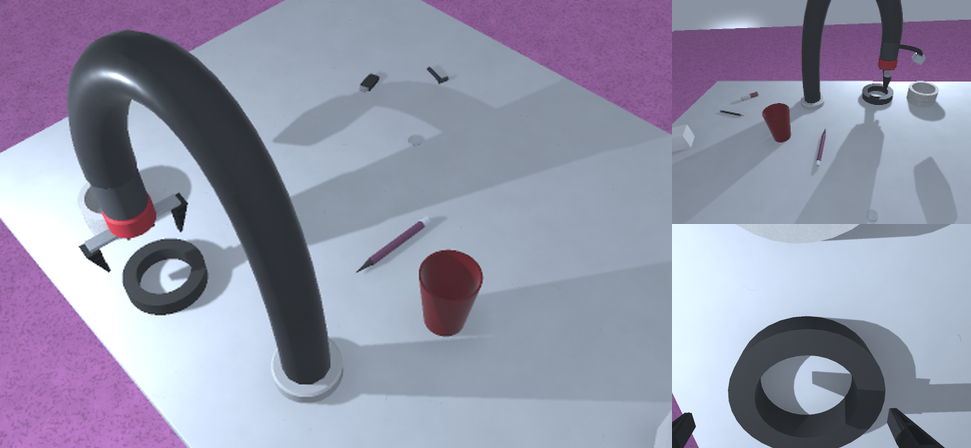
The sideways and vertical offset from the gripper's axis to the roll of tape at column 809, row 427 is 1 cm right and 6 cm down.
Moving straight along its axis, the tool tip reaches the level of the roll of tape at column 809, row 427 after 5 cm.
